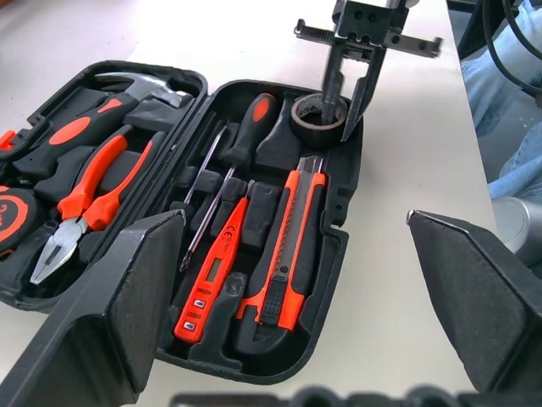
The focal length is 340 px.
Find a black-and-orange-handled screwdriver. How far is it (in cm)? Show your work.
Pixel: (279, 284)
Edge pixels: (264, 249), (313, 267)
Apparent size = sqrt((313 - 264)^2 + (267 - 249)^2) = 52 px
Actual size: about 3.5 cm
Distance = focal length * actual size / apparent size = 340 * 3.5 / 52 = 22.9 cm
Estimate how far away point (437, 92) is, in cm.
33.9
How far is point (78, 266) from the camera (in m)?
0.226
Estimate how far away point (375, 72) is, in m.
0.241
